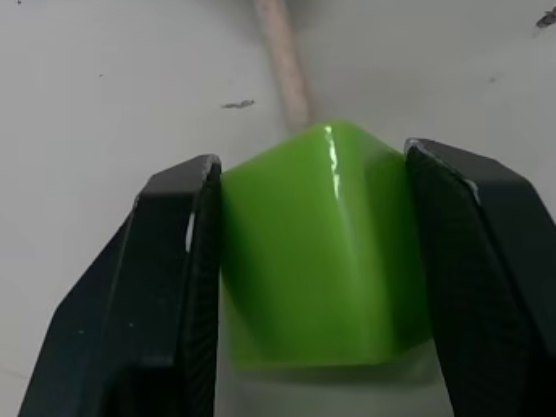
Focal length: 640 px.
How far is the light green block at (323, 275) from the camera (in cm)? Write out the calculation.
Actual span ≈ 3.1 cm
Edge pixels: (306, 129), (334, 367)
Apparent span = sqrt((334 - 306)^2 + (367 - 129)^2) = 240 px
Depth = focal length * actual span / apparent span = 640 * 3.1 / 240 = 8.3 cm
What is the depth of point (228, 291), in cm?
9.1
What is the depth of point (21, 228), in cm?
10.8
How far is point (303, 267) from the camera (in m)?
0.083
